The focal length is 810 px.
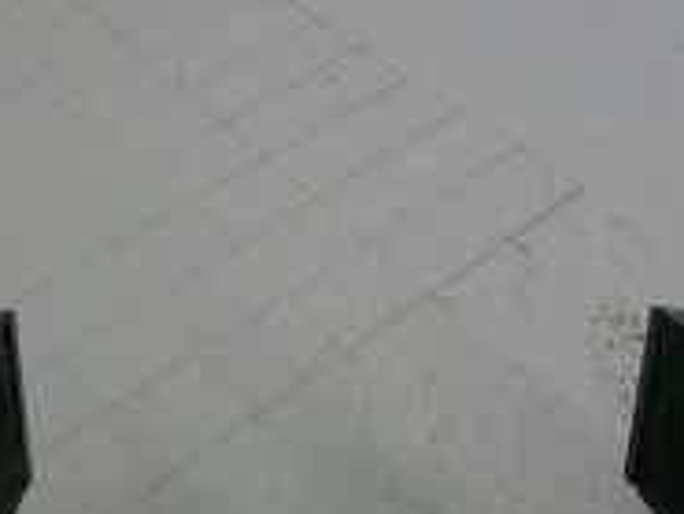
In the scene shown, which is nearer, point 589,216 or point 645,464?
point 645,464

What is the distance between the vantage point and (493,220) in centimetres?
18.9

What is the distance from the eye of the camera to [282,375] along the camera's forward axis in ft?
0.525

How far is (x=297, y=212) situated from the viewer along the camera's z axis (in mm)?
191

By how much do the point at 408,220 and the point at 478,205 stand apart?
1.7 centimetres

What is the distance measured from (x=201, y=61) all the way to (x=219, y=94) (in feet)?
0.058

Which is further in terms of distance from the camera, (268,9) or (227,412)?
(268,9)

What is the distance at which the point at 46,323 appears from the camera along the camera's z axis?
0.558 ft

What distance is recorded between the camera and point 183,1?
0.257 m

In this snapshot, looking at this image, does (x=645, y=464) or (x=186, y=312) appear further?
(x=186, y=312)

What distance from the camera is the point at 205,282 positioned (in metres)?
0.177

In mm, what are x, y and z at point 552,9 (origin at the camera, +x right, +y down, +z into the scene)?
(59, -70, 246)

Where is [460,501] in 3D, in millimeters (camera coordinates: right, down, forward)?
(20, 43, 142)

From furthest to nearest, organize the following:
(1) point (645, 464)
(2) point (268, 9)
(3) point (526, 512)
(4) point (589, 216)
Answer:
1. (2) point (268, 9)
2. (4) point (589, 216)
3. (3) point (526, 512)
4. (1) point (645, 464)

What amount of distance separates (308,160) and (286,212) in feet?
0.062

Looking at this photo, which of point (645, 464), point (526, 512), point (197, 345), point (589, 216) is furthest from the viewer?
point (589, 216)

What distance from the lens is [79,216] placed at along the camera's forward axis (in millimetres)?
193

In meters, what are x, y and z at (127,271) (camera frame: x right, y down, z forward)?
(-0.049, 0.003, 0.180)

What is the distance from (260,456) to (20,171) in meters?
0.108

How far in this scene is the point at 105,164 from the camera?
205 millimetres

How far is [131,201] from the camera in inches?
7.70

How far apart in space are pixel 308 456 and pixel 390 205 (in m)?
0.069

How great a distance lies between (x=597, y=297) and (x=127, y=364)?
0.098 metres
